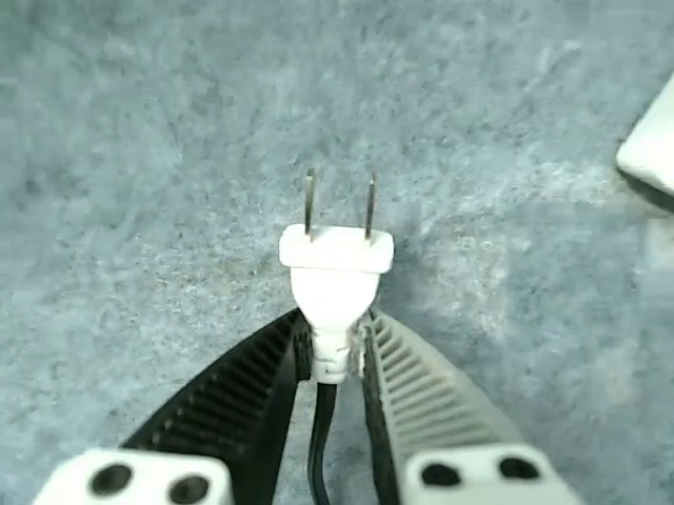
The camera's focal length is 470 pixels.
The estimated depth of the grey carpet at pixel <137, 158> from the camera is 12 centimetres.
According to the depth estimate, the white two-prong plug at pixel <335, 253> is 10 centimetres from the camera.
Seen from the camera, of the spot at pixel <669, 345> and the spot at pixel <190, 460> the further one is the spot at pixel <669, 345>.
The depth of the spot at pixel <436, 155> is 12 centimetres.
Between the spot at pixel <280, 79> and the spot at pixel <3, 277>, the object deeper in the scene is the spot at pixel <3, 277>.
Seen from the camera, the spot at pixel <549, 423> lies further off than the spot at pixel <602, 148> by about 3 centimetres.
